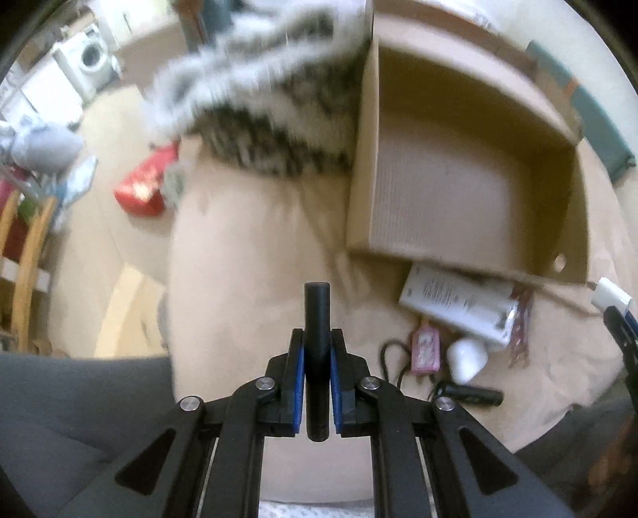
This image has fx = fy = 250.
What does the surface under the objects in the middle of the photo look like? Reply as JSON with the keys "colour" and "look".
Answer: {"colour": "beige", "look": "soft, padded seat or cushion"}
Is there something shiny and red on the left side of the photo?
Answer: Yes, a shiny red item is lying on the floor on the left.
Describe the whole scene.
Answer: A wide-angle view looks down on a beige padded surface holding an open cardboard box, a fluffy grey and white fabric, and several small items. A black gripper reaches in from the bottom and holds a black cylinder. To the left is a pale floor with a red item, wooden furniture and a white front-loading machine in the background.
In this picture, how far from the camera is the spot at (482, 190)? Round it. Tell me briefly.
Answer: Roughly 9 in.
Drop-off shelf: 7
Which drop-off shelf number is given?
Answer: The drop-off shelf is number 7.
